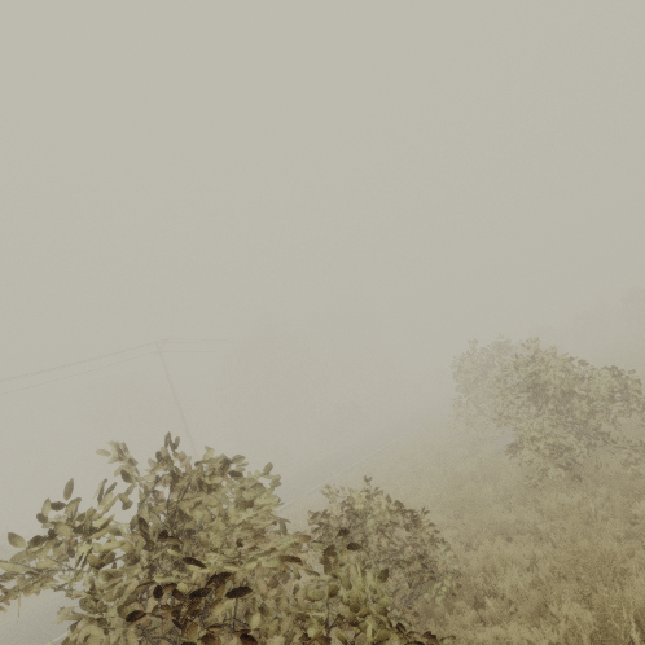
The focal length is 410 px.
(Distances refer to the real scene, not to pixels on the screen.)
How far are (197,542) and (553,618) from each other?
13.1 ft

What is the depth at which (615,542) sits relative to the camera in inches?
204

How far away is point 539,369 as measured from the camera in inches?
334

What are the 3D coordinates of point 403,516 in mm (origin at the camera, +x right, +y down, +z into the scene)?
(1196, 2871, 5799)

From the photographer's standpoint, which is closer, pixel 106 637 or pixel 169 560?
pixel 106 637

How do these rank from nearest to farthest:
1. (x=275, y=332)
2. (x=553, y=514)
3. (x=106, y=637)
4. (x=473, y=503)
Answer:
(x=106, y=637) < (x=553, y=514) < (x=473, y=503) < (x=275, y=332)

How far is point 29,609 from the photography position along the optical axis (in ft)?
56.9

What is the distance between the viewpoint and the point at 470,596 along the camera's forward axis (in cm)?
553

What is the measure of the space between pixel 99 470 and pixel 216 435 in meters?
22.2

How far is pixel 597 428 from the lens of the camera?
7656 mm

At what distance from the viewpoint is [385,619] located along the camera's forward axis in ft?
10.9

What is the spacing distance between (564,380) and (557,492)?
231 centimetres

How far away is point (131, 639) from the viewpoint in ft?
9.73

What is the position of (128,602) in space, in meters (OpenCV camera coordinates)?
(-1.60, 2.35, 3.42)

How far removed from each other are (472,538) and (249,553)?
18.4 feet

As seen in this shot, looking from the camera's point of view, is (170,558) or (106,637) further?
(170,558)

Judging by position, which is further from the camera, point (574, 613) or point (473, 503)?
point (473, 503)

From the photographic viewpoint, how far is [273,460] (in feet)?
113

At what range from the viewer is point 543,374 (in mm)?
8191

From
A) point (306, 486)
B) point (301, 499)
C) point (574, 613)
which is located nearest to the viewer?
point (574, 613)
